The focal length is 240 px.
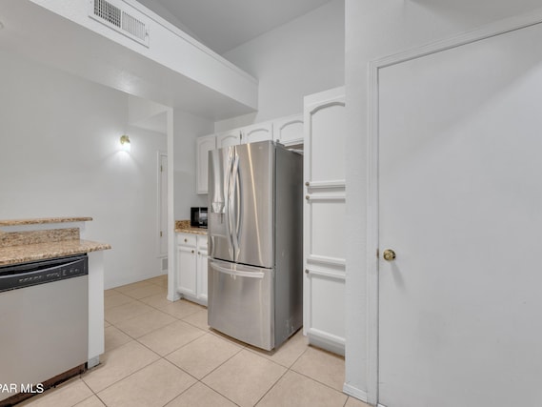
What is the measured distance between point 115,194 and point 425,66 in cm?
396

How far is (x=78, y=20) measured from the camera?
160 cm

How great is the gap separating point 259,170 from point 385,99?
1.04 metres

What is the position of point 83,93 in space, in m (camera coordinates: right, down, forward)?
(-2.50, -1.47, 3.33)

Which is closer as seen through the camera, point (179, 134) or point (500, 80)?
point (500, 80)

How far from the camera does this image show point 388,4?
4.35ft

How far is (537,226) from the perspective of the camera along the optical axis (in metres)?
1.01

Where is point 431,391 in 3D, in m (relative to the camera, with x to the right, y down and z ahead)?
(0.86, 1.00, 1.23)

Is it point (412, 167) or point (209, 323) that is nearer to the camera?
point (412, 167)

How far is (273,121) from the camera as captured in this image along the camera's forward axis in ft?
8.82

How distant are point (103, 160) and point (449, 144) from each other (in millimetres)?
4023

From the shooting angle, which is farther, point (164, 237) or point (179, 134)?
point (164, 237)

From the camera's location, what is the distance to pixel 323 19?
2.63 meters

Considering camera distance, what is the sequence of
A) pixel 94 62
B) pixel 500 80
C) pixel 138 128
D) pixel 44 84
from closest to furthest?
pixel 500 80 < pixel 94 62 < pixel 44 84 < pixel 138 128

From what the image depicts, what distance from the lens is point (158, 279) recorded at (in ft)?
13.1

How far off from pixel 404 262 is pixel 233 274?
1374 millimetres

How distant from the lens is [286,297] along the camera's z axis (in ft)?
7.00

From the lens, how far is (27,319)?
154 cm

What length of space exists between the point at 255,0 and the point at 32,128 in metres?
2.99

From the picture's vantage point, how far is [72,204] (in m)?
3.23

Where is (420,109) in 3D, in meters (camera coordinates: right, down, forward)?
(0.81, -0.51, 1.25)

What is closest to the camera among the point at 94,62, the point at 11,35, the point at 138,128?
the point at 11,35

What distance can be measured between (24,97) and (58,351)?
2890 millimetres
